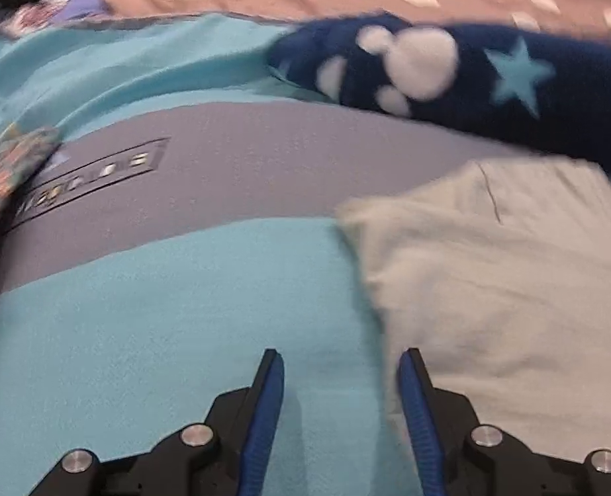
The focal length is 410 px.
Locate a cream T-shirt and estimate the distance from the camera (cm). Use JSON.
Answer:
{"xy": [570, 313], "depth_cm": 13.9}

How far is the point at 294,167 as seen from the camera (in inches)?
8.60

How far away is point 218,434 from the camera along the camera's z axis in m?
0.08

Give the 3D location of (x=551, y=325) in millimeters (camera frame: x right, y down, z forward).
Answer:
(95, 30, 134)

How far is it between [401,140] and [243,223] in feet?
0.42

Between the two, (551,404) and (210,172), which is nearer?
(551,404)

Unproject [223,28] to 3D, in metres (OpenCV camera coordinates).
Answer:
(-0.099, -0.255, 0.418)

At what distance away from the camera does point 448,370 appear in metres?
0.12

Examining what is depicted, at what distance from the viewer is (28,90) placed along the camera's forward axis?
390 millimetres

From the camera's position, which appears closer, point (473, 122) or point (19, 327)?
point (19, 327)

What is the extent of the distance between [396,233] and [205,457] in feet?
0.36

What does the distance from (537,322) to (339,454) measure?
8.9 centimetres

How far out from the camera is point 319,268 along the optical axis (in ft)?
0.52

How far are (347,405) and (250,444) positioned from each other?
0.05 metres

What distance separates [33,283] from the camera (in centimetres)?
20.8

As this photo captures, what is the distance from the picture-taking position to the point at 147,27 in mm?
441

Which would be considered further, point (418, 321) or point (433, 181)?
point (433, 181)

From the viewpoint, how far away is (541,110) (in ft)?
0.79
